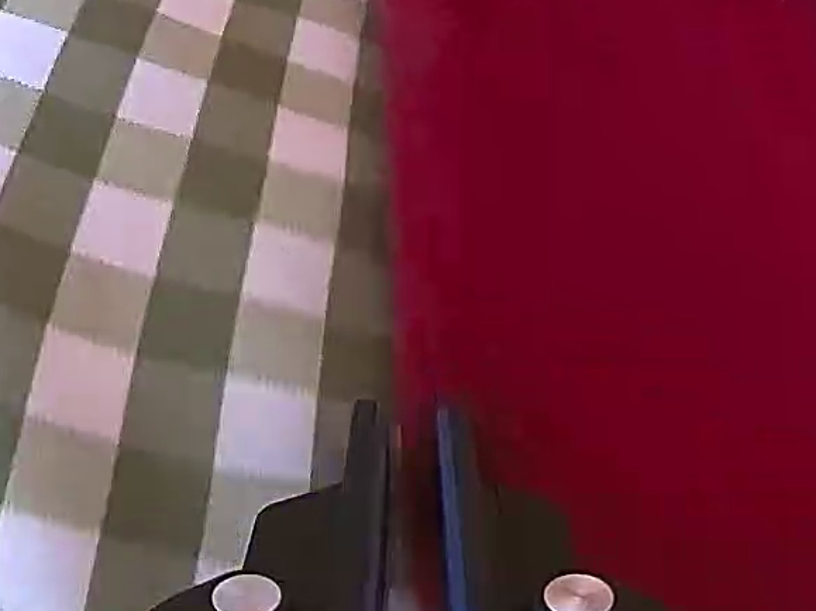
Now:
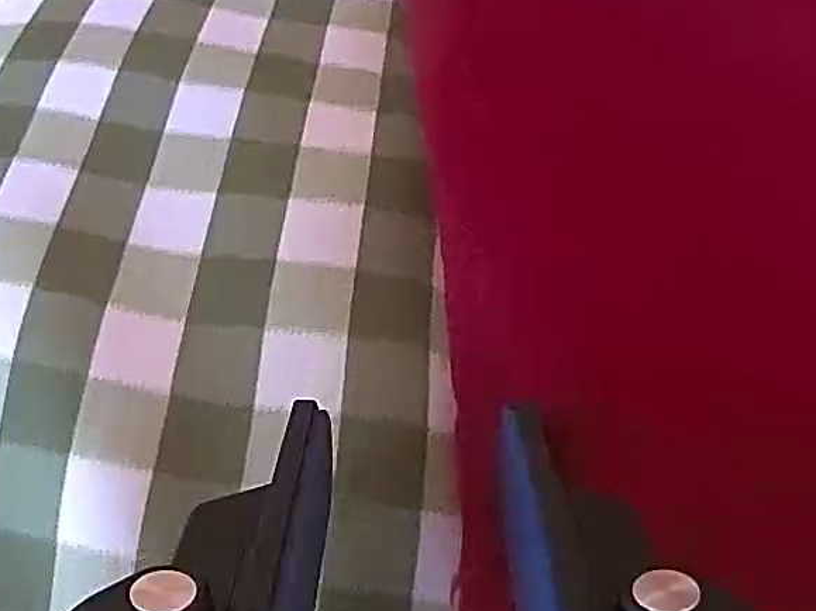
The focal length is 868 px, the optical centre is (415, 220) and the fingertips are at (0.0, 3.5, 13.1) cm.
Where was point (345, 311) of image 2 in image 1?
[314, 365]
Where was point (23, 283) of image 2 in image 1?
out of view
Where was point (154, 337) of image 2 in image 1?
[99, 369]
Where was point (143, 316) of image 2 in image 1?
[87, 342]
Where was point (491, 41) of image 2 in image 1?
[467, 60]
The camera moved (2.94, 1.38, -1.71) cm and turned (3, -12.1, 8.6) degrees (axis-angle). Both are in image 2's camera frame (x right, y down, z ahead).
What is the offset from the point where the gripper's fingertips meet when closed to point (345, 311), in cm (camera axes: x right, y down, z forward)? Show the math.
Match in image 1: (314, 365)
Lens distortion: small
Without the rotation = (314, 365) rotated by (-3, 12.1, -8.6) degrees = (524, 412)
Shift in x = 524 - 345 = 179 px
Pixels from centre = 524 - 415 = 109 px
Depth = (focal length * move right - pixels from centre * move ahead) / shift = (868 * 2.94 - 109 * (-1.71)) / 179 = (2551.92 - (-186.39)) / 179 = 2738.31 / 179 = 15.3 cm
Right of the camera = (x - centre x) * depth / focal length = (345 - 415) * 15.3 / 868 = -1.2 cm
Down from the camera = (y - centre y) * depth / focal length = (311 - 220) * 15.3 / 868 = 1.6 cm
Offset = (right, down, depth) - fingertips = (-1.2, 1.6, 15.3) - (0.0, 3.5, 13.1) = (-1.2, -1.9, 2.2) cm
Between the fingers? no
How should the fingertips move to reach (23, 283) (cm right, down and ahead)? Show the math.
Match in image 1: out of view, so can't triangulate
Depth by eye: about 15.0 cm
Right of the camera: about -7.3 cm
Down from the camera: about 1.2 cm
Offset = (right, down, depth) - fingertips = (-7.3, 1.2, 15.0) - (0.0, 3.5, 13.1) = (-7.3, -2.3, 1.9) cm
Between the fingers? no
